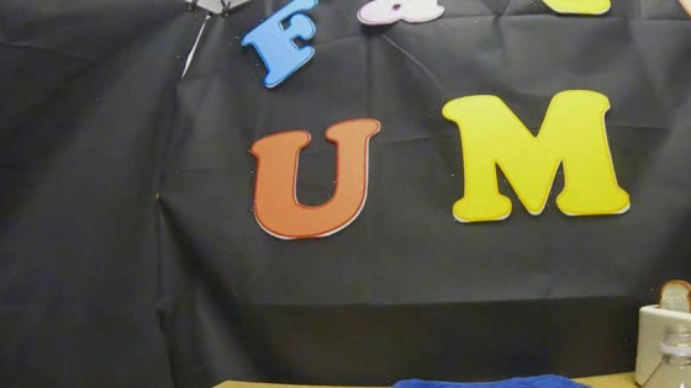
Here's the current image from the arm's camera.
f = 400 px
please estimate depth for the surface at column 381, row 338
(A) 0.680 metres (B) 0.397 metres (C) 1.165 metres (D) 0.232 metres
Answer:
A
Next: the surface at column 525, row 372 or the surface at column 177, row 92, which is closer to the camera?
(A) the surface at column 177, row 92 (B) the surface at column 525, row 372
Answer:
B
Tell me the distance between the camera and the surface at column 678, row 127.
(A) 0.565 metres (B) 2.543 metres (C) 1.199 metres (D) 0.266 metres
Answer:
A
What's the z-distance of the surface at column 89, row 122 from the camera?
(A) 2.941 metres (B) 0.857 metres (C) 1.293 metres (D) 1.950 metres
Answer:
B
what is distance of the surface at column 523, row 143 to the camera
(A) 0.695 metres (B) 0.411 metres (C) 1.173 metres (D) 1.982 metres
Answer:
A
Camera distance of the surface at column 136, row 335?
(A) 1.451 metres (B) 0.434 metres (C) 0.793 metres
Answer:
C
